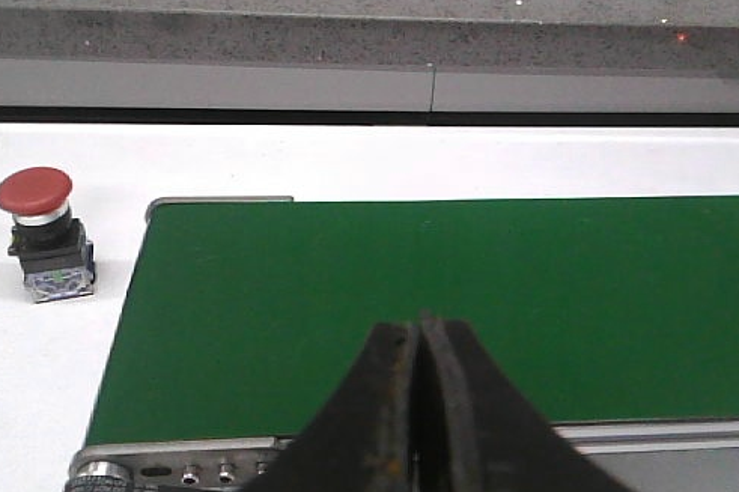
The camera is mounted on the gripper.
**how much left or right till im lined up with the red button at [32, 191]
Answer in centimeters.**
Left 20.3 centimeters.

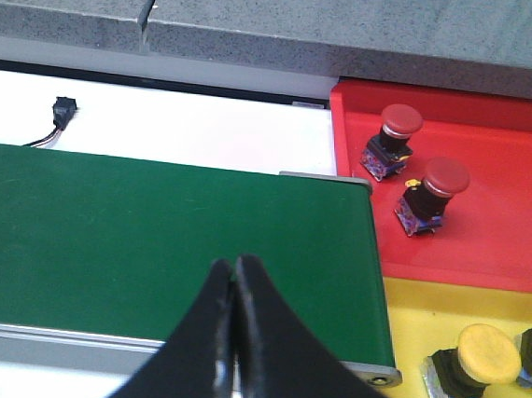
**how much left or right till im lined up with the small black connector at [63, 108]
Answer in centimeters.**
Left 18.5 centimeters.

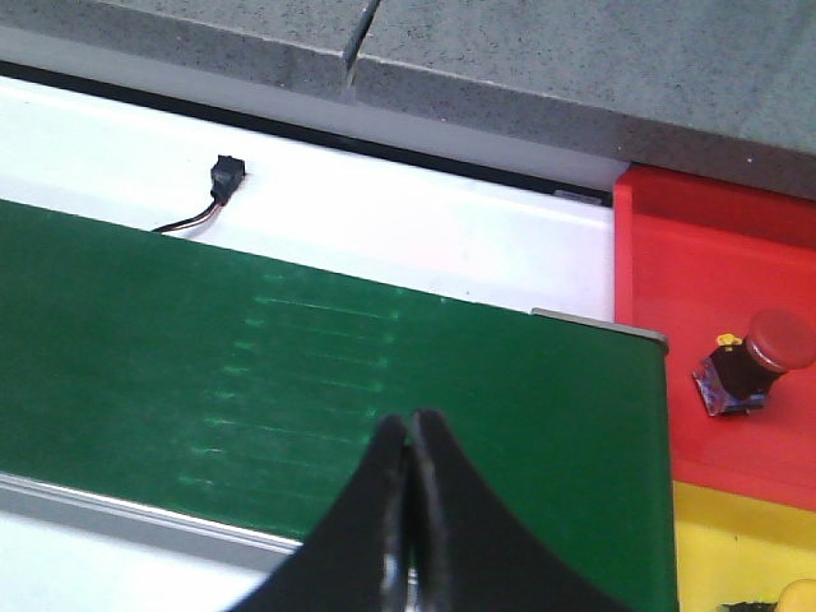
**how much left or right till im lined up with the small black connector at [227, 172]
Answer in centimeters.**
Left 13.6 centimeters.

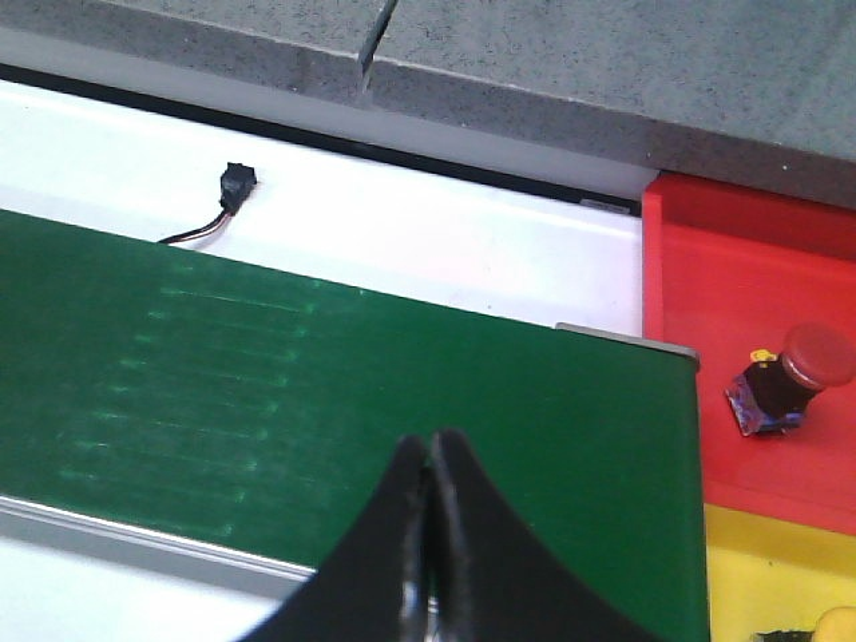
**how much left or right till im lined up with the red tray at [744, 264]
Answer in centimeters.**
Right 23.6 centimeters.

